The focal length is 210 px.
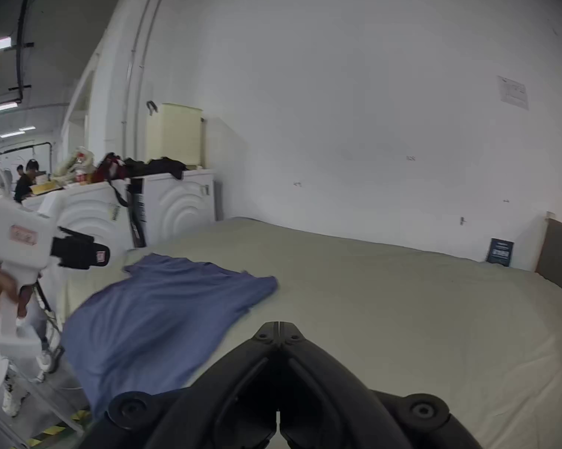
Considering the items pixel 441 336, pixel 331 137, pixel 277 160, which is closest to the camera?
pixel 441 336

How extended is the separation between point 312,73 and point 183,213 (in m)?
1.19

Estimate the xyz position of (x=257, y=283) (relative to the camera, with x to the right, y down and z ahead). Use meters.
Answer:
(-0.070, 0.174, 0.602)

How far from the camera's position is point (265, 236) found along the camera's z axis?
1095 millimetres

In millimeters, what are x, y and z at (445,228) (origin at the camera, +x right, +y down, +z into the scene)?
(895, 10, 922)

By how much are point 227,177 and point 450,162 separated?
148.3cm

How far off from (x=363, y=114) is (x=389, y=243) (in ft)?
2.44

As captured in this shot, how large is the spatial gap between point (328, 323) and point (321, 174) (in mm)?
923

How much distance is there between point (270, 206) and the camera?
4.683 ft

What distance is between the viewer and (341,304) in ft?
1.79

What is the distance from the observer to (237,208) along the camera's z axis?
157.5cm

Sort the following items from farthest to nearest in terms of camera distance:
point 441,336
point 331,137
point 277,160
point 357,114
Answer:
point 277,160 → point 331,137 → point 357,114 → point 441,336

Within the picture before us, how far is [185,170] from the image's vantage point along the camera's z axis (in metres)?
1.23

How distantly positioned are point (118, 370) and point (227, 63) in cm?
190.3

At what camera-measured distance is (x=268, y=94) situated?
125.0cm

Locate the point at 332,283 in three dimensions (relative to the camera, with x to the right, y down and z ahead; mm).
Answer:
(167, 192, 654)

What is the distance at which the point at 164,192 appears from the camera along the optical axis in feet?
3.58

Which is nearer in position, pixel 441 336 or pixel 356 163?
pixel 441 336

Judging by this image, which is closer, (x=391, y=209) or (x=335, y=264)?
(x=335, y=264)

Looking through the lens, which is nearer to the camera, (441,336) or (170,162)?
(441,336)

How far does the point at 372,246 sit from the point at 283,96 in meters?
1.06

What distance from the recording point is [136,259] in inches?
29.93

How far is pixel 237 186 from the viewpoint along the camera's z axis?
153.0 cm
